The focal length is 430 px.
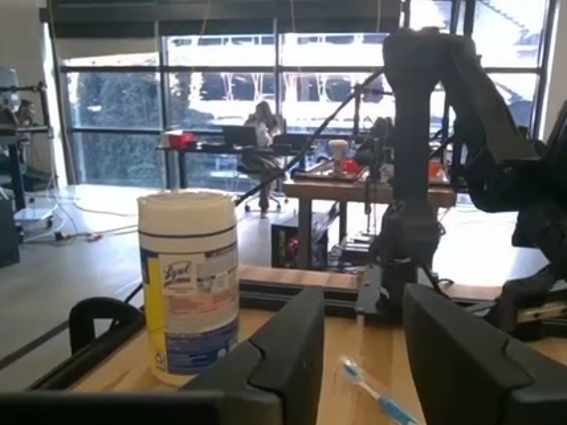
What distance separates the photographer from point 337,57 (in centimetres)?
450.1

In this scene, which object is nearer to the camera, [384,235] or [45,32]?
[384,235]

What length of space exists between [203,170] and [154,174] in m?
0.809

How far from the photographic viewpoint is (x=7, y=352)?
7.107 ft

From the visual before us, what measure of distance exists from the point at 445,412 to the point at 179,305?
1.386 ft

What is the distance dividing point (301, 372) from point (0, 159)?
4729mm

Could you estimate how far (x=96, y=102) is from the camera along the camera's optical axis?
17.287ft

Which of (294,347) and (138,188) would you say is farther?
(138,188)

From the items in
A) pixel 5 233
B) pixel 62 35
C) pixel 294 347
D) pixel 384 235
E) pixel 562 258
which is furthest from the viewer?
pixel 62 35

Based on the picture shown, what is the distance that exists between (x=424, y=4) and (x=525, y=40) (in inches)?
42.04

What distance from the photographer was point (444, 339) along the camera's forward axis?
75mm

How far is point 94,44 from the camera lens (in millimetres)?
5142

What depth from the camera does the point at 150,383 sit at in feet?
1.642

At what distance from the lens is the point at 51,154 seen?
195.22 inches

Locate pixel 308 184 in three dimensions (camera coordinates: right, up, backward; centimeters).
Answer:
(11.7, 12.7, -197.3)

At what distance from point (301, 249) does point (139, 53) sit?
3939 millimetres

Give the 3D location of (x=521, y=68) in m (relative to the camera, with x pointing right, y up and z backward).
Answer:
(2.387, 1.455, -4.089)

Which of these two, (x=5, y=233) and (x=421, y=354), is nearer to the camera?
(x=421, y=354)

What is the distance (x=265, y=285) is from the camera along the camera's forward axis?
0.743 metres

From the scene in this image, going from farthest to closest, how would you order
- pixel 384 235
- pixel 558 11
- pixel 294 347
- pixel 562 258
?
pixel 558 11, pixel 384 235, pixel 562 258, pixel 294 347

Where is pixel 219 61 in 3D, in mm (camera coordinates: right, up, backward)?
(-691, 1655, -4829)

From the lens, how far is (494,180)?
0.395 m

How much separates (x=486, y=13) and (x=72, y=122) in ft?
15.718
